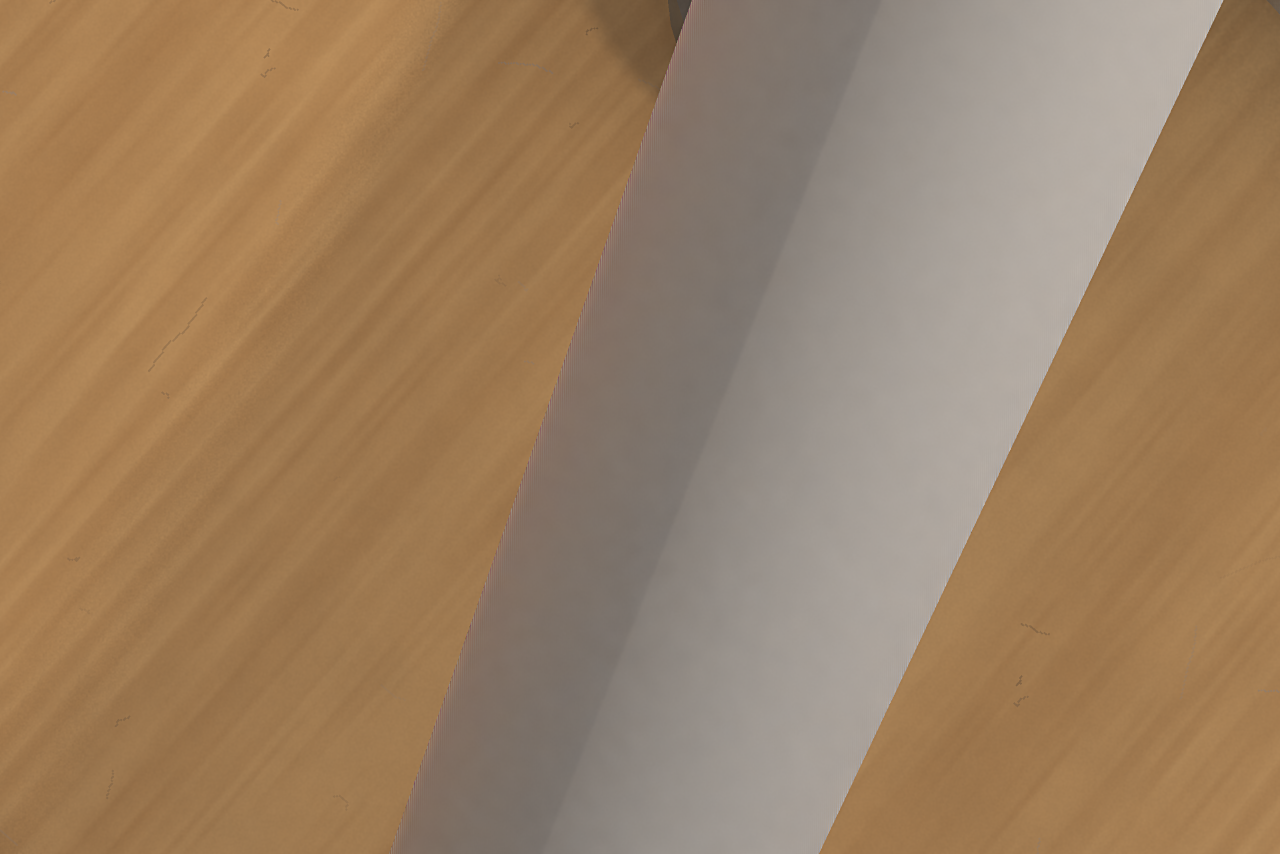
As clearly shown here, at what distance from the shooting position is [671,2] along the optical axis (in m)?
0.731

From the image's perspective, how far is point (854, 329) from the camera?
0.409 meters

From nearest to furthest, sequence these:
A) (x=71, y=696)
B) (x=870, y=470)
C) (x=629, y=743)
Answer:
(x=870, y=470)
(x=629, y=743)
(x=71, y=696)

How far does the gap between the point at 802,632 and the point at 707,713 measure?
0.019m

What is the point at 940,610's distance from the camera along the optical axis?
0.726 metres

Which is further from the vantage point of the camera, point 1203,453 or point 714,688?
point 1203,453

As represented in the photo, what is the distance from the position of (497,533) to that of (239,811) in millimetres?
82

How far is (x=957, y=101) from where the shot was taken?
0.388m

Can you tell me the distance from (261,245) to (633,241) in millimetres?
322

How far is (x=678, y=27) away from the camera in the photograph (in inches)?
28.74

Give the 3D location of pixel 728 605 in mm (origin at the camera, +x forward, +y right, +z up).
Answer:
(439, 12, -24)

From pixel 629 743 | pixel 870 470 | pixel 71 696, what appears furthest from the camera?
pixel 71 696

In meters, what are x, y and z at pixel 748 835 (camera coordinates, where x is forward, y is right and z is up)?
(0.468, 0.015, -0.058)

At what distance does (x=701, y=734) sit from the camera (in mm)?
453

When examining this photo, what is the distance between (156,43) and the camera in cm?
74.7

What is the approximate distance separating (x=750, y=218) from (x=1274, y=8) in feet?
1.225

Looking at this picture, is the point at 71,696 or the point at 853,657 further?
the point at 71,696

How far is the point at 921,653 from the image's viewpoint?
2.375 feet

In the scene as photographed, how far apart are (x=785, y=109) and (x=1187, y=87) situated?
0.367 m

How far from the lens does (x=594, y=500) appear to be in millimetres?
442

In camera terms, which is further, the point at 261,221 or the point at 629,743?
the point at 261,221

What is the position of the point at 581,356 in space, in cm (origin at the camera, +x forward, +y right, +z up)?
(44.3, -0.8, 0.9)

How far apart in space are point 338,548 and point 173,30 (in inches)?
4.88
